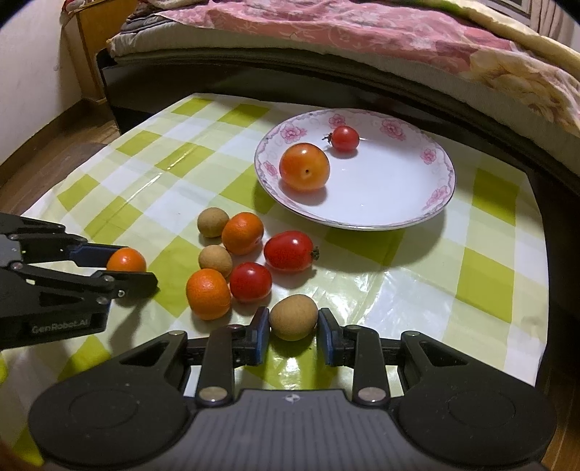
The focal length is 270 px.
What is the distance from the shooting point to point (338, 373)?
0.491 feet

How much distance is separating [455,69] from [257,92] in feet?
0.933

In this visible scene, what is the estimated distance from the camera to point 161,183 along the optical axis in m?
0.263

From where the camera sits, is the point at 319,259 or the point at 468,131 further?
the point at 468,131

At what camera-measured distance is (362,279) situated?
188mm

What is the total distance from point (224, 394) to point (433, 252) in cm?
19.4

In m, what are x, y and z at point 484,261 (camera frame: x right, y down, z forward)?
(0.164, 0.009, 0.187)

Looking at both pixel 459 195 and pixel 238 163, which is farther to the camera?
pixel 238 163

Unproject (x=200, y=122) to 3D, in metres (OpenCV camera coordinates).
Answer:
(-0.130, -0.184, 0.337)

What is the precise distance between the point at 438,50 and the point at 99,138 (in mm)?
1250

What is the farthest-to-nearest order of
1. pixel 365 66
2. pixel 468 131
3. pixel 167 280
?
1. pixel 365 66
2. pixel 468 131
3. pixel 167 280

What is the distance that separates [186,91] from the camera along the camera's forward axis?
17.36 inches

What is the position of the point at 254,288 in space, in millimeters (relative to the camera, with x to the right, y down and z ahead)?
(-23, 24, 168)

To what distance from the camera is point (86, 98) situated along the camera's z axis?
0.972m

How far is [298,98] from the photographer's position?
33.0 centimetres

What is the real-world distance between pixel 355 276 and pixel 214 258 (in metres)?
0.100

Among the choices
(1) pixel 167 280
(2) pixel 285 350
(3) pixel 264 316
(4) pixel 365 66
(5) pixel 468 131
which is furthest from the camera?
(4) pixel 365 66

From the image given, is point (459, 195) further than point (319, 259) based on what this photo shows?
Yes

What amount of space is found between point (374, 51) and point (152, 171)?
282 millimetres

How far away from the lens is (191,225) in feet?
0.742

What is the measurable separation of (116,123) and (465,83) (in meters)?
1.017

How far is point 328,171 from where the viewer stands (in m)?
0.216

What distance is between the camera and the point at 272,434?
4.3cm
